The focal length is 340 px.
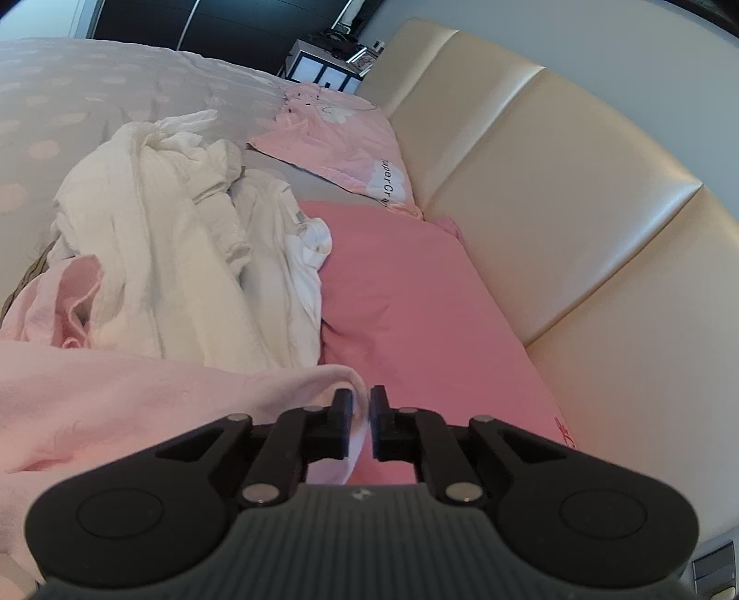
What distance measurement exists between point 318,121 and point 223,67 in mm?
599

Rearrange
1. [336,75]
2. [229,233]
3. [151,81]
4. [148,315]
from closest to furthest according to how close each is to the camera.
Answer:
[148,315] → [229,233] → [151,81] → [336,75]

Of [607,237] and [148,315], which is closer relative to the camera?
[148,315]

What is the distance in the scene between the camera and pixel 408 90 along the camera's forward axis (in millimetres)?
1026

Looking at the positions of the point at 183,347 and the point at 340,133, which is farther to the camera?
the point at 340,133

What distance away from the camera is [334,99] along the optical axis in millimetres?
1003

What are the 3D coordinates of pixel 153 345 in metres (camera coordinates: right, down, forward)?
(-0.143, 0.023, 0.201)

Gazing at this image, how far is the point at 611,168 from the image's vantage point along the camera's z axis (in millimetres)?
454

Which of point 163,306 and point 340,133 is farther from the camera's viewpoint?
point 340,133

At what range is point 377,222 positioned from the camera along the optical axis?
583 mm

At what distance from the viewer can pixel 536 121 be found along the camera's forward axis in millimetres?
589

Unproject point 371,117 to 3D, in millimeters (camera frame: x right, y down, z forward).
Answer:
(17, -631, 998)

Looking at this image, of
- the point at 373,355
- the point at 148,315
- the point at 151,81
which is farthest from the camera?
the point at 151,81

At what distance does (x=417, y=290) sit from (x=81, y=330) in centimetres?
39.7

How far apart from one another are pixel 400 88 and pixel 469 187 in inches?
23.71

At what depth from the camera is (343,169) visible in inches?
30.78

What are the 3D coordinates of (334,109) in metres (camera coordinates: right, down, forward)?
(-0.099, -0.623, 0.932)

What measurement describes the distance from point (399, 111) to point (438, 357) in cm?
97.7

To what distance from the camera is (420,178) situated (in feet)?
2.95

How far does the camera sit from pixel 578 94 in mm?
498

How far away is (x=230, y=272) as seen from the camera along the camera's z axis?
28.5 centimetres

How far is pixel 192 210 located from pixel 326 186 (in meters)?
0.51

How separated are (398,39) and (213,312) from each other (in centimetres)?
144.6
